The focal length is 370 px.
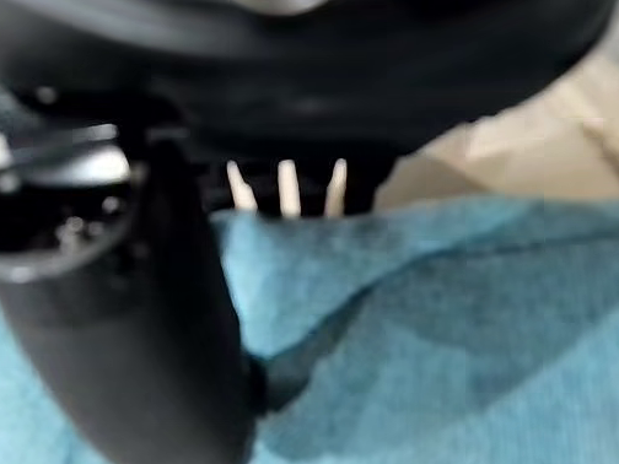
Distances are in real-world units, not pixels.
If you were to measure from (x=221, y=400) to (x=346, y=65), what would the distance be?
0.077 metres

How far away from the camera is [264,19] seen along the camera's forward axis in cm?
4.4

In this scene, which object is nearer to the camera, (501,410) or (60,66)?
(60,66)

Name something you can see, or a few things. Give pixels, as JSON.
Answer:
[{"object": "blue cloth", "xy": [468, 351]}]

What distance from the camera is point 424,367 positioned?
0.385 feet

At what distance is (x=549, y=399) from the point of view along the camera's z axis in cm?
10.7

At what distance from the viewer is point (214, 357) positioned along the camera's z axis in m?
0.082

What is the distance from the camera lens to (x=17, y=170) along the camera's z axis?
61 mm

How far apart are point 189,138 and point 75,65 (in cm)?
2.4

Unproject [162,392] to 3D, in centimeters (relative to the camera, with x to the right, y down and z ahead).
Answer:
(-3.0, 3.2, 7.5)

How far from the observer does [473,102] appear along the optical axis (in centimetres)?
6.2

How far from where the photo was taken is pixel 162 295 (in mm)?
66

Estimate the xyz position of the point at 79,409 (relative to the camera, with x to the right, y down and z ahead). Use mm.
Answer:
(-46, 36, 75)

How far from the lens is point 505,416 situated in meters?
0.107

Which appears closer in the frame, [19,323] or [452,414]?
[19,323]

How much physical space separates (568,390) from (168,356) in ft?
0.358

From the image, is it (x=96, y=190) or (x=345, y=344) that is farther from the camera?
(x=345, y=344)
